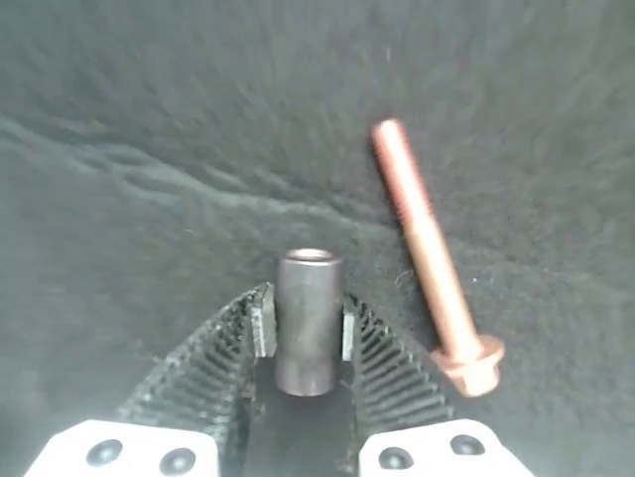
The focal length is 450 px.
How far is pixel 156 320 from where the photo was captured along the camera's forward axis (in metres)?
0.150

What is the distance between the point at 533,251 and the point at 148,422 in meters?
0.104

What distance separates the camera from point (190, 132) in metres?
0.133

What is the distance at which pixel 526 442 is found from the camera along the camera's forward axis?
0.139 m

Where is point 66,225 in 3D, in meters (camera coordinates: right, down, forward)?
(-0.086, -0.004, 0.148)

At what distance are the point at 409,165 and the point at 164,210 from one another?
0.252 ft

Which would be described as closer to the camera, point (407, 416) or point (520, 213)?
point (407, 416)

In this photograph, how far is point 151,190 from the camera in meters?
0.140

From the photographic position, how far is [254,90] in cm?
12.7

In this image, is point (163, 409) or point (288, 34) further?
point (288, 34)

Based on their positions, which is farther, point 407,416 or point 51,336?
point 51,336

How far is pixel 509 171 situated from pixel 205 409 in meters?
0.095

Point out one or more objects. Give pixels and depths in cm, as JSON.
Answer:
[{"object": "sleeve", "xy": [309, 322], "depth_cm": 11.7}, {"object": "bench", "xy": [150, 119], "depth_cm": 13.5}, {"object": "bolt", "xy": [429, 259], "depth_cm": 12.4}]

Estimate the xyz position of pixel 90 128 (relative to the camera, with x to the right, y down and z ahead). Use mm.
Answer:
(-73, -34, 138)

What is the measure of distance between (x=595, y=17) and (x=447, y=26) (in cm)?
3.5

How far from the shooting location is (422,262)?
0.410 ft

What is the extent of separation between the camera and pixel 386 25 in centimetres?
11.8

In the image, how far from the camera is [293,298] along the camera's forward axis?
11.7 cm
